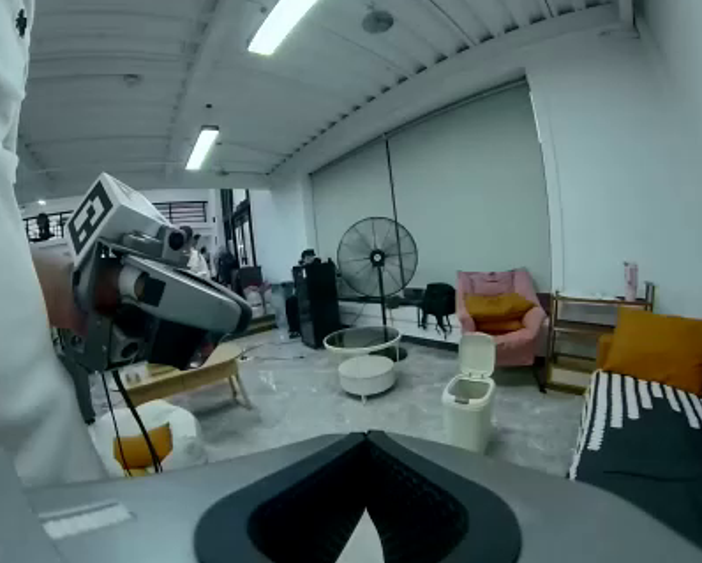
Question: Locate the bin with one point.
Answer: [471, 406]

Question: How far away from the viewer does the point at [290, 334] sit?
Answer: Roughly 410 cm

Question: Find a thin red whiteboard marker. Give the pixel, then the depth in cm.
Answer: I'd need a view that shows the thin red whiteboard marker, and this one doesn't.

